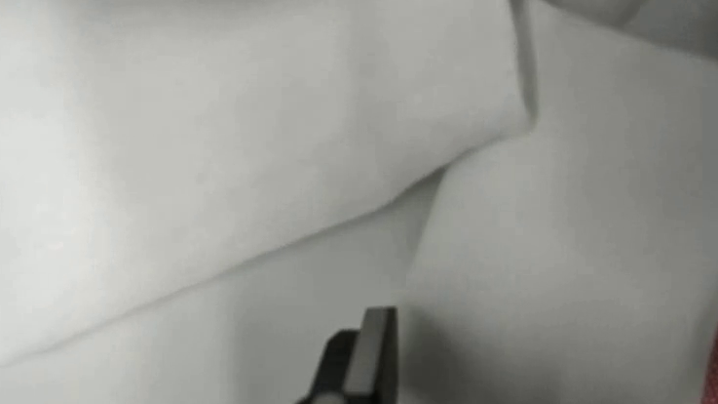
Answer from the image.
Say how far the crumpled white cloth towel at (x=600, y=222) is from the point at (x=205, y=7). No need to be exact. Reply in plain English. 9cm or so.
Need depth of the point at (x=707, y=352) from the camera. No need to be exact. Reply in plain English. 14cm, roughly.
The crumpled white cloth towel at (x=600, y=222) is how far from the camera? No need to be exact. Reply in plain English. Estimated at 14cm.
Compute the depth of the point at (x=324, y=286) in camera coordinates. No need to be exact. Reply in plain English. It's roughly 18cm from the lens.
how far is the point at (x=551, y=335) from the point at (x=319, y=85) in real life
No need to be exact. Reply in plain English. Roughly 7cm in a straight line.
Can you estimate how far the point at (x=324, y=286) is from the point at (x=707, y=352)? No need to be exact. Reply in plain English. I get 9cm.
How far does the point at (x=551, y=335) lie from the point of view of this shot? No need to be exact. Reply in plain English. I'd say 14cm.
